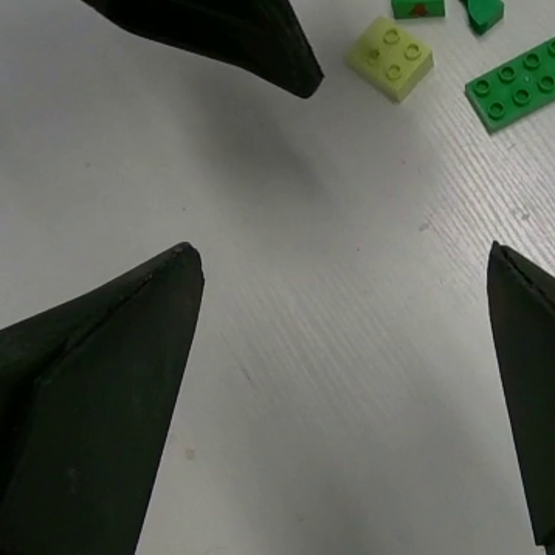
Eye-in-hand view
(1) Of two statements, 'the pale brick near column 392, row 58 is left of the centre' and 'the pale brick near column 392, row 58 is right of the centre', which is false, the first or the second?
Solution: the first
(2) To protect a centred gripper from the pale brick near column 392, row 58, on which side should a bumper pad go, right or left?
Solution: right
